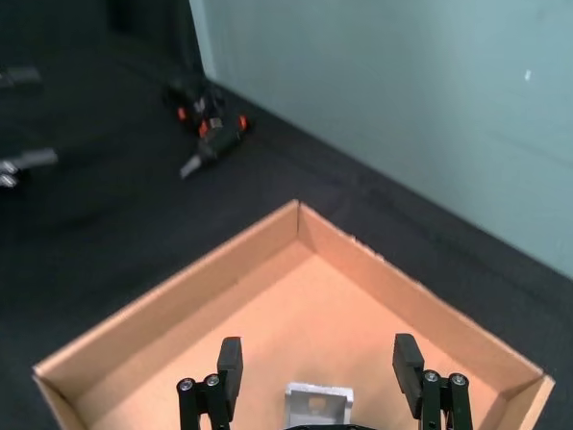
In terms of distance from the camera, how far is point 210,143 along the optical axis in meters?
0.395

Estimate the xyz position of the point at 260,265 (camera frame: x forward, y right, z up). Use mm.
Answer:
(304, -21, -41)

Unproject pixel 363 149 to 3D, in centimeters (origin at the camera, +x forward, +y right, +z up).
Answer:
(78.3, 16.0, 13.5)

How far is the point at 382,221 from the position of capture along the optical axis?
34.8 centimetres

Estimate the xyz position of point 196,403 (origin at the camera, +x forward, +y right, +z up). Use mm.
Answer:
(129, -31, -65)

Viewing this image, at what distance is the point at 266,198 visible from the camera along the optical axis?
0.368m

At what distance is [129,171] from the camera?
1.277 ft

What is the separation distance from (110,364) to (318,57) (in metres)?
0.683

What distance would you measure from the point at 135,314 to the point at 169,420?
6.6cm

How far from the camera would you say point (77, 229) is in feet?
1.080

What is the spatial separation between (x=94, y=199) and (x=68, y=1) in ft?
1.741

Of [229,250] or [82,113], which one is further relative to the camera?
[82,113]

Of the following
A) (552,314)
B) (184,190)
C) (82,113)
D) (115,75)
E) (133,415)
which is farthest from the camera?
(115,75)

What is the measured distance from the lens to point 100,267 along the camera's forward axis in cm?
30.1

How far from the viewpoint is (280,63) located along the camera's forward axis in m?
0.848

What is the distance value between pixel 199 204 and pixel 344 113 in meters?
0.503

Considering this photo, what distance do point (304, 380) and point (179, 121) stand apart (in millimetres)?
341

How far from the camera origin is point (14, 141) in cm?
42.0

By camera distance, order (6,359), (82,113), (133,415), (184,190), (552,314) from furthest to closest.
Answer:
(82,113) > (184,190) > (552,314) > (6,359) > (133,415)

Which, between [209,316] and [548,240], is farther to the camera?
[548,240]

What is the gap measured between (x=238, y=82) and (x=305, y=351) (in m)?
0.884

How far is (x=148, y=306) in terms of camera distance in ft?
0.775

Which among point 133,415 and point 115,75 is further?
point 115,75
